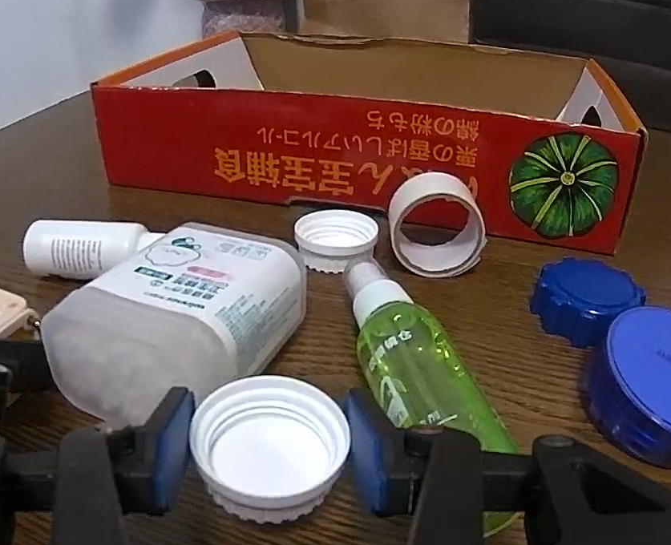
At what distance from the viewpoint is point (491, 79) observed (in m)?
0.495

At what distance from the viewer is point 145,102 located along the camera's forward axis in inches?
13.47

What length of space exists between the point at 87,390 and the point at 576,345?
0.648 feet

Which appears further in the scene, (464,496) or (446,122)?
(446,122)

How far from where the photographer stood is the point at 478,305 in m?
0.271

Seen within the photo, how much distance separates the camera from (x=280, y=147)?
335 millimetres

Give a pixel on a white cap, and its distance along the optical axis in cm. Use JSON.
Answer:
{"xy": [269, 448], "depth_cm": 13.2}

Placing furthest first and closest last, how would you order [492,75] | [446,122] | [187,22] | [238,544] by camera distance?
1. [187,22]
2. [492,75]
3. [446,122]
4. [238,544]

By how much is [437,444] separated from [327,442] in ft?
0.151

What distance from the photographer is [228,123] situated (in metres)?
0.335

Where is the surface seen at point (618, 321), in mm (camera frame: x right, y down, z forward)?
(109, 19, 210)

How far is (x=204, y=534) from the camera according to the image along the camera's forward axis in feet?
0.532

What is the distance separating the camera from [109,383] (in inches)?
7.32

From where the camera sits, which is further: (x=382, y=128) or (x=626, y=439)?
(x=382, y=128)

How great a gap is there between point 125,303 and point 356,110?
175 millimetres

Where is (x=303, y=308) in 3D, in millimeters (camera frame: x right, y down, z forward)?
(-13, 15, 238)

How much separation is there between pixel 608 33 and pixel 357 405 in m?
0.554

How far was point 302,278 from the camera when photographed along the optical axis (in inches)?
9.17
